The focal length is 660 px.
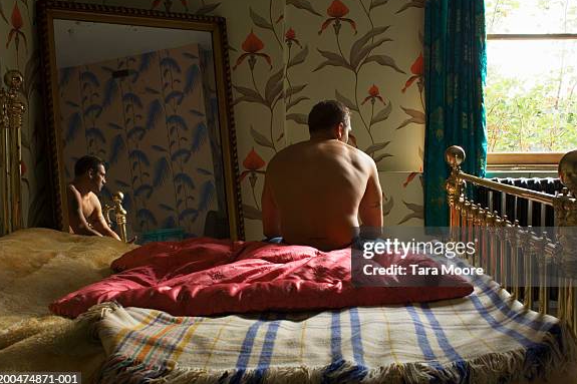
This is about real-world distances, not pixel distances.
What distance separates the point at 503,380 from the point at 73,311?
3.16 ft

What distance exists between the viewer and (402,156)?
13.9ft

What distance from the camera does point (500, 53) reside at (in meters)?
4.30

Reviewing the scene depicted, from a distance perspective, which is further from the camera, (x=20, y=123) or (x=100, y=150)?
(x=100, y=150)

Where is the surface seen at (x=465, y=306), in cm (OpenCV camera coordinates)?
(42, 28, 157)

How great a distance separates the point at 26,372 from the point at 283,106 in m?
3.00

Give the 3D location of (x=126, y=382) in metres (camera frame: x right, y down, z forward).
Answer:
(-0.29, 0.35, 1.19)

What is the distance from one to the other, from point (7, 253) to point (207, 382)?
3.86ft

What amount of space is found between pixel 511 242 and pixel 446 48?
2.59 meters

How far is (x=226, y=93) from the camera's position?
401 centimetres

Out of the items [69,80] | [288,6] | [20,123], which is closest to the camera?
[20,123]

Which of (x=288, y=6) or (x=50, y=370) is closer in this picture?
(x=50, y=370)

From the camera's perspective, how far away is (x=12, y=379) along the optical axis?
1263 millimetres

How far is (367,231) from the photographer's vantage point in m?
2.49

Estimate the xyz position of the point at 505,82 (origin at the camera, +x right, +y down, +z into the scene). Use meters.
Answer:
(1.43, -0.72, 4.31)

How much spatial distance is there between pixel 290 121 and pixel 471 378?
125 inches

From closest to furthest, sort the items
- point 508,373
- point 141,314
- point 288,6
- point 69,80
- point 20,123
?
point 508,373, point 141,314, point 20,123, point 69,80, point 288,6

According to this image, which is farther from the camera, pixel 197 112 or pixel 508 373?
pixel 197 112

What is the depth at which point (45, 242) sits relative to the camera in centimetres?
246

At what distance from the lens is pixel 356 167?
2.48 meters

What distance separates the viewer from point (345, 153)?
2.48m

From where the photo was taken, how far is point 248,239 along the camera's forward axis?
4.17m

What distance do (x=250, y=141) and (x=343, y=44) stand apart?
87 centimetres
